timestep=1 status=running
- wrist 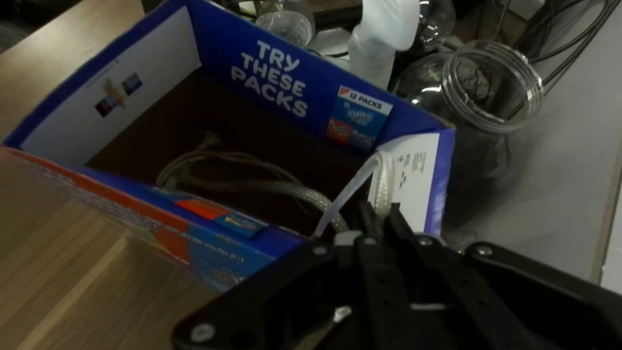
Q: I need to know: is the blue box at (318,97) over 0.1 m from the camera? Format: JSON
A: {"answer": true}
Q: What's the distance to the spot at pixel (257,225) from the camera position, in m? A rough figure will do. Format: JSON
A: {"answer_m": 0.24}
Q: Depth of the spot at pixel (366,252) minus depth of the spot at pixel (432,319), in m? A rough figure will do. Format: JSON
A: {"answer_m": 0.03}
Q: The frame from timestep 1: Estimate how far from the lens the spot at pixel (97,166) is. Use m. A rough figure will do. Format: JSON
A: {"answer_m": 0.30}
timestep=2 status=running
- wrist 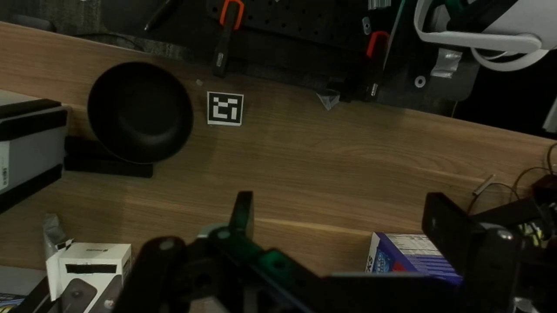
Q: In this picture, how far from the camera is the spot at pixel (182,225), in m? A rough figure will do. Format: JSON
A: {"answer_m": 0.68}
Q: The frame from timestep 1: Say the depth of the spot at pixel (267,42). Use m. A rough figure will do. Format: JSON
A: {"answer_m": 0.28}
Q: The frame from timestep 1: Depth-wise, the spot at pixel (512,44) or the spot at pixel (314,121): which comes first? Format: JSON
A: {"answer": "spot at pixel (314,121)"}
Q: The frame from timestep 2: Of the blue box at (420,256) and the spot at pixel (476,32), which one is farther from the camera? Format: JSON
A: {"answer": "blue box at (420,256)"}
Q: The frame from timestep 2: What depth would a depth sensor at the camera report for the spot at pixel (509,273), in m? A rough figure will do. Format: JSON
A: {"answer_m": 0.09}
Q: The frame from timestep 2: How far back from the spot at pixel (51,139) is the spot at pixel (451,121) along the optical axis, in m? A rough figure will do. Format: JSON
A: {"answer_m": 0.14}
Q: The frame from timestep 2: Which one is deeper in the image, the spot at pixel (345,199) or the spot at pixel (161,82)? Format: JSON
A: {"answer": "spot at pixel (345,199)"}
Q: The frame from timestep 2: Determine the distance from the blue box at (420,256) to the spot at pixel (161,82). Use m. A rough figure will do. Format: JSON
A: {"answer_m": 0.60}
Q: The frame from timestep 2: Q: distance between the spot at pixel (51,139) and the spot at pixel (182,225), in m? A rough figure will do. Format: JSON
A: {"answer_m": 0.29}
